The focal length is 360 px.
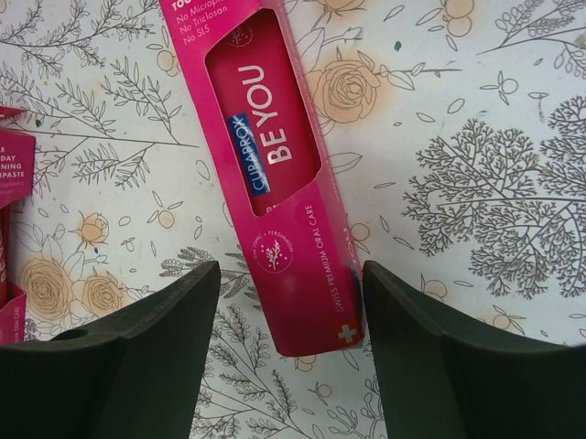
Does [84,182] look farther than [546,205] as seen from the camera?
Yes

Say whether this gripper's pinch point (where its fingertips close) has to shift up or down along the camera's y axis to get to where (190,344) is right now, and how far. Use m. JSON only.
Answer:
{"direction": "down", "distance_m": 0.018}

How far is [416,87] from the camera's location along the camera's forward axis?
146 millimetres

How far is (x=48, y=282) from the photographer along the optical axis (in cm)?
21.2

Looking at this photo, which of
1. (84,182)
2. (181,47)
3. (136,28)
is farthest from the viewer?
(84,182)

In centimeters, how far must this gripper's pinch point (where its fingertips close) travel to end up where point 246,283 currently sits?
3.9

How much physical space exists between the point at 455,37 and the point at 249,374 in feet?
0.599

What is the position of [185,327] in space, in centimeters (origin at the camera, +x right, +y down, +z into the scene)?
(-3.1, 3.0, 10.4)

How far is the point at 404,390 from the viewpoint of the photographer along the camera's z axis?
3.75 inches

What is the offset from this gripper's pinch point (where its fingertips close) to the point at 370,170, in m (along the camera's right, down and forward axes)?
(0.035, -0.042, 0.007)

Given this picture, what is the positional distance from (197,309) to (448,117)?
12.1cm

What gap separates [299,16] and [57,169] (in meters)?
0.152

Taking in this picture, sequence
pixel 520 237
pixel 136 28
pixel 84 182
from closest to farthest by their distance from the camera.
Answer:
pixel 520 237 < pixel 136 28 < pixel 84 182

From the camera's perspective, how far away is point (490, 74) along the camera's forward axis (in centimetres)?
13.9

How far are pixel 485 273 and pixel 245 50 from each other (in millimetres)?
130

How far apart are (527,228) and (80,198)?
219mm

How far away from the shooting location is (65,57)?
18.3cm

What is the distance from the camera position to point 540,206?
142 millimetres

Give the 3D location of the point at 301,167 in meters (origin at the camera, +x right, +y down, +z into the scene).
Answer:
(0.003, -0.019, 0.124)

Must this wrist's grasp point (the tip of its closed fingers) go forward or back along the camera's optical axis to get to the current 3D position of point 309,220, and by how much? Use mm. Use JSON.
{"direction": "back", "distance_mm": 28}

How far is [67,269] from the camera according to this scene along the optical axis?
0.678ft

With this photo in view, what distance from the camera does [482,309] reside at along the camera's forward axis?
6.09 inches

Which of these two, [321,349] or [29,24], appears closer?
[321,349]

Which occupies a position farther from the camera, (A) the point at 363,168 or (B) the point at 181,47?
(A) the point at 363,168

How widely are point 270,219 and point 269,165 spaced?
1.9 cm

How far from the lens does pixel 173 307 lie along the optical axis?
95 millimetres

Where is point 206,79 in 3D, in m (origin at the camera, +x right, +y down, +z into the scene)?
(-0.030, -0.050, 0.124)
